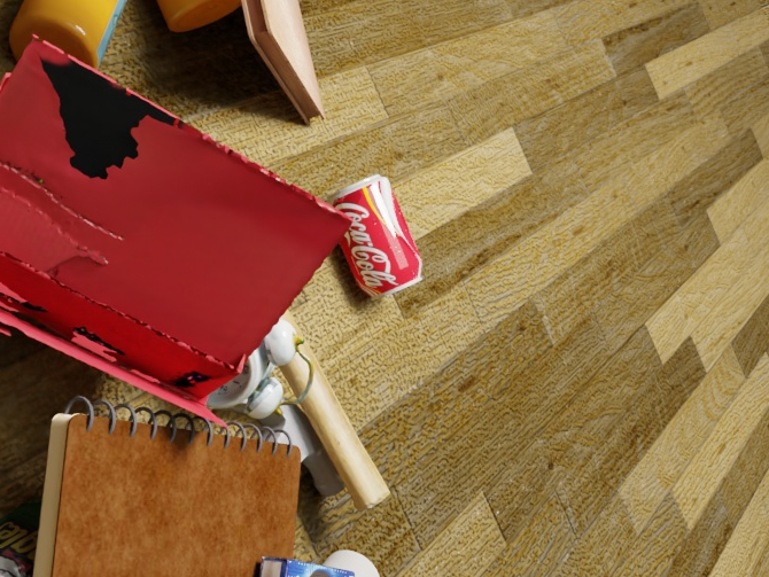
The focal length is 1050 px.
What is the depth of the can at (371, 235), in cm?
97.7
